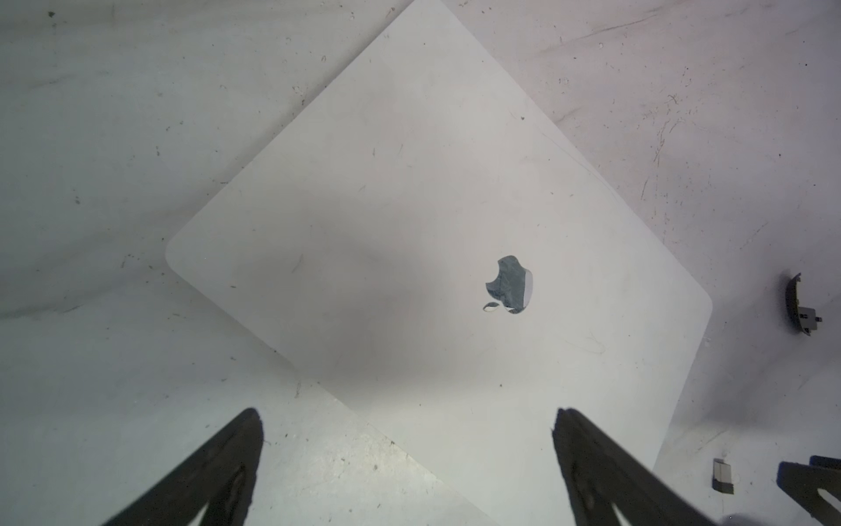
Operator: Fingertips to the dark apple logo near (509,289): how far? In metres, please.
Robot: Something like 0.109 m.
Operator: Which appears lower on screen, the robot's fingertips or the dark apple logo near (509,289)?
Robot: The robot's fingertips are lower in the picture.
